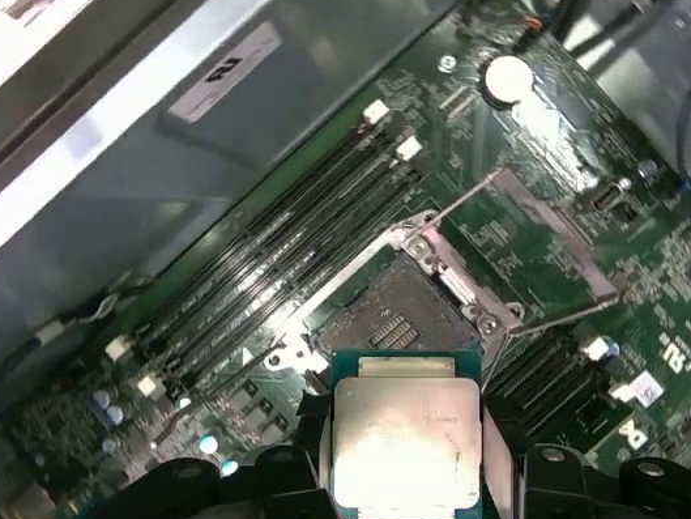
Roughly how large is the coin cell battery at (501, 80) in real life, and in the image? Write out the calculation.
Real size: about 2.3 cm
Opposite edges: (483, 97), (524, 62)
Apparent size = sqrt((524 - 483)^2 + (97 - 62)^2) = 54 px
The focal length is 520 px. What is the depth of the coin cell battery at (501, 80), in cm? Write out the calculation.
Depth = focal length * real size / apparent size = 520 * 2.3 / 54 = 22.1 cm
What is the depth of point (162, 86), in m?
0.08
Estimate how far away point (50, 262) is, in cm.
12.1
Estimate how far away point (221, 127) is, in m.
0.15
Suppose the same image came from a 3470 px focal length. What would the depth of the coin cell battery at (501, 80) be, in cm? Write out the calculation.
Depth = focal length * real size / apparent size = 3470 * 2.3 / 54 = 147.8 cm
